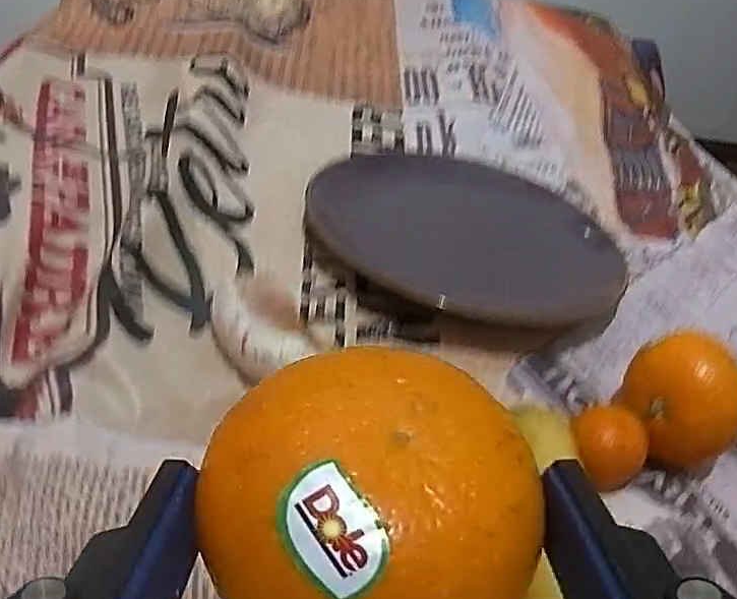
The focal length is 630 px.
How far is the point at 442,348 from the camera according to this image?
0.301 meters

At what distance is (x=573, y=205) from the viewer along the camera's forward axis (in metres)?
0.411

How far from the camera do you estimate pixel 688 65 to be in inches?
63.30

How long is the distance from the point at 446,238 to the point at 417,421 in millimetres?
282

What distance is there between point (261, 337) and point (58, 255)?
0.437 ft

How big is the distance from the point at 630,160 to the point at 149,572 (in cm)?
51.1

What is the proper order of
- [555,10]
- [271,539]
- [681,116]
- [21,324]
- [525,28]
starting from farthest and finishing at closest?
[681,116], [555,10], [525,28], [21,324], [271,539]

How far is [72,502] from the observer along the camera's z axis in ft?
0.678

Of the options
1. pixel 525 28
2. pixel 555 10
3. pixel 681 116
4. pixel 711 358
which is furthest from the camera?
pixel 681 116

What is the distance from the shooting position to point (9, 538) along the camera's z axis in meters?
0.192

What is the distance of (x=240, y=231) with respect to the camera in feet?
1.148

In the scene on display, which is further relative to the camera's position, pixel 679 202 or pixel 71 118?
pixel 679 202

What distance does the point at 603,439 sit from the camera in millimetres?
243

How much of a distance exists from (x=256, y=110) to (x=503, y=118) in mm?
204

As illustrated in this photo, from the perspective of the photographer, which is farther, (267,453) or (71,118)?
(71,118)

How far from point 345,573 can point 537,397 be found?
8.48 inches

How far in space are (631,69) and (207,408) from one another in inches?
23.16

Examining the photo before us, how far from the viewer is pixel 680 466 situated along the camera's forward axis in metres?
0.257

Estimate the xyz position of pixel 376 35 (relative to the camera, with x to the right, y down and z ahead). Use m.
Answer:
(0.008, -0.258, 0.575)

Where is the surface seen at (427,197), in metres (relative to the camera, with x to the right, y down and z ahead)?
(0.038, -0.065, 0.399)

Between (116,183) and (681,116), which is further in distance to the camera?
(681,116)

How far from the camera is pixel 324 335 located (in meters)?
0.298

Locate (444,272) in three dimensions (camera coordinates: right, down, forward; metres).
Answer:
(0.042, -0.015, 0.344)
